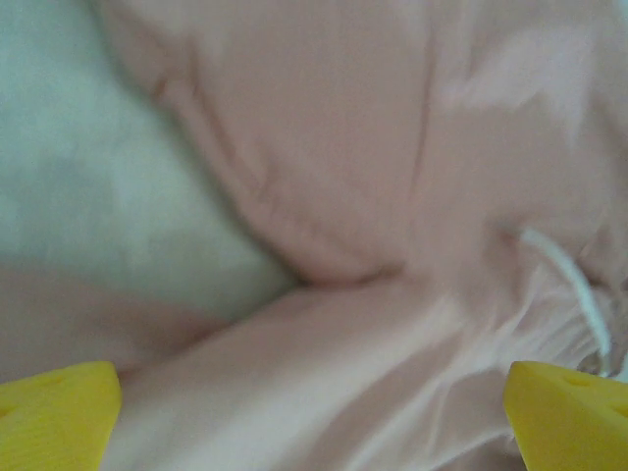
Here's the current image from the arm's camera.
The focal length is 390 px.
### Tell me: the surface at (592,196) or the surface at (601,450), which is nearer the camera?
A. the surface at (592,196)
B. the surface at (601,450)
B

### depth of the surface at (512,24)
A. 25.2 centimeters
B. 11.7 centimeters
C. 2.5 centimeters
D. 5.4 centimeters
A

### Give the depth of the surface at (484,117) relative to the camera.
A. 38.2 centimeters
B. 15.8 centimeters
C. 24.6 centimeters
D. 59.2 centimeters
C

